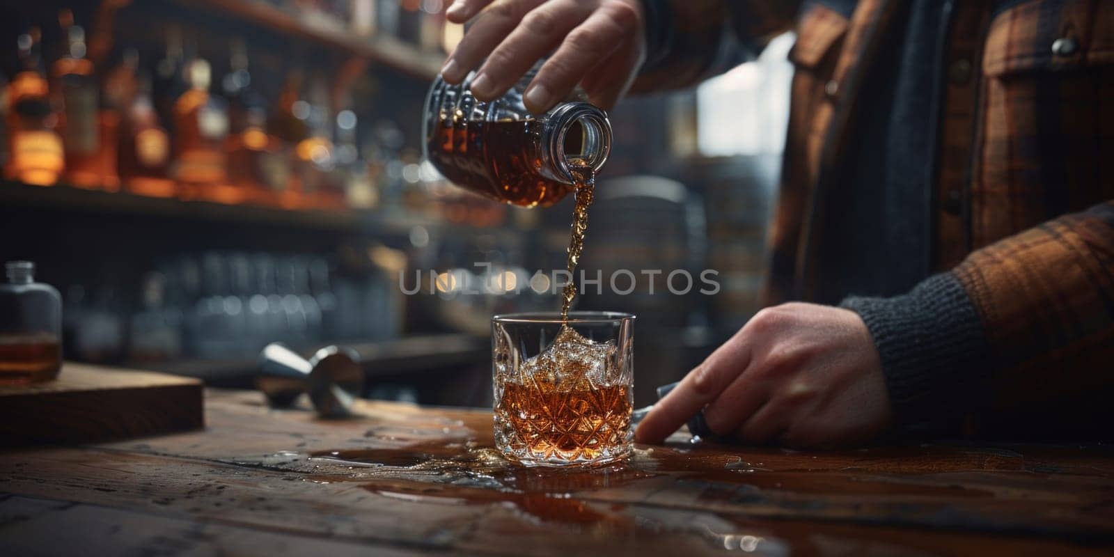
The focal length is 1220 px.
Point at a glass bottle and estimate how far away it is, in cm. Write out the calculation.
Location: (512, 143)
Endpoints: (422, 129), (607, 154)
Apparent span = sqrt((607 - 422)^2 + (154 - 129)^2) = 187 px
Physical span: about 13.9 cm
Depth = focal length * physical span / apparent span = 1220 * 13.9 / 187 = 90.7 cm
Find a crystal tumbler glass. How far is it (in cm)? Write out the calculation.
Location: (562, 387)
Endpoints: (558, 313), (568, 465)
Apparent span = sqrt((568 - 558)^2 + (465 - 313)^2) = 152 px
Physical span: about 10.1 cm
Depth = focal length * physical span / apparent span = 1220 * 10.1 / 152 = 81.1 cm
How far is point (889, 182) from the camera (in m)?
1.120
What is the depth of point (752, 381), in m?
0.824
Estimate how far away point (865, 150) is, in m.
1.151
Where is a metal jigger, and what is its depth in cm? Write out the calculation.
Location: (311, 378)
Endpoints: (260, 371), (362, 386)
Apparent span = sqrt((362 - 260)^2 + (386 - 371)^2) = 103 px
Physical span: about 8.9 cm
Depth = focal length * physical span / apparent span = 1220 * 8.9 / 103 = 105.4 cm
